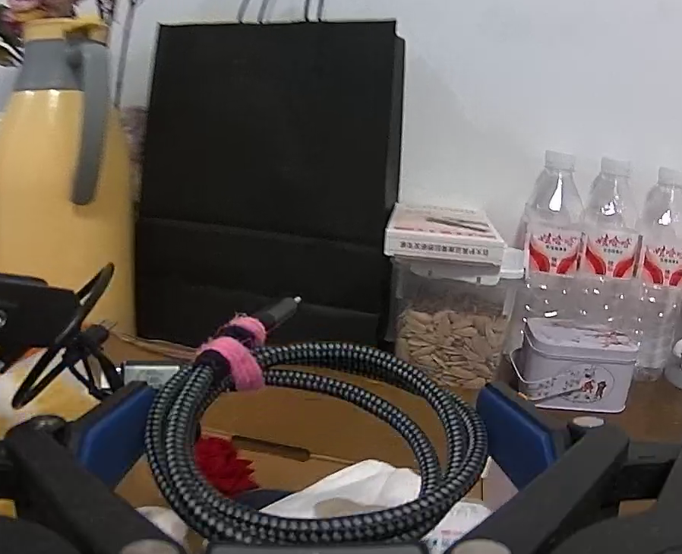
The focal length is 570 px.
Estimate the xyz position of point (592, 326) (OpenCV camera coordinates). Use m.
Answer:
(0.247, 0.050, 0.517)

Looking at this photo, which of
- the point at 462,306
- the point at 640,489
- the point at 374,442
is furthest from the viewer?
the point at 462,306

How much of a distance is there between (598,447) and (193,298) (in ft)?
1.676

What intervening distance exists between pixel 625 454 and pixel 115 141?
45.9 cm

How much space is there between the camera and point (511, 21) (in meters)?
0.539

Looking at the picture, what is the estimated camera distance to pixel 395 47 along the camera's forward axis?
45.6 cm

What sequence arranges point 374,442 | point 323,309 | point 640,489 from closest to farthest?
point 640,489, point 374,442, point 323,309

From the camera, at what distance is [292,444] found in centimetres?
38.7

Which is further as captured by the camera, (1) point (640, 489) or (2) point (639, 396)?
(2) point (639, 396)

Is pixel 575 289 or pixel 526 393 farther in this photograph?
pixel 575 289

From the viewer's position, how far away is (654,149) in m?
0.536

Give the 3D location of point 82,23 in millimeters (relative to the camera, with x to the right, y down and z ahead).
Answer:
(-206, -202, 385)

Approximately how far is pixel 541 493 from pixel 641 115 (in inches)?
23.03

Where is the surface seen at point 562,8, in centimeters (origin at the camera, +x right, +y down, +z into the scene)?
(24.1, -28.4, 52.3)

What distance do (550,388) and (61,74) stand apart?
503 mm

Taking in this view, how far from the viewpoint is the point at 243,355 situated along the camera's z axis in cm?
14.7

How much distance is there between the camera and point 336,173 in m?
0.500

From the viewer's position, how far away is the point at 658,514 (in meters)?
0.060

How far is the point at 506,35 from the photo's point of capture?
0.544 metres

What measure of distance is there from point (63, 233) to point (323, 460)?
10.67 inches

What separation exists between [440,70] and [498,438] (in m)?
0.517

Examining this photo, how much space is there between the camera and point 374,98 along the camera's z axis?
473 mm
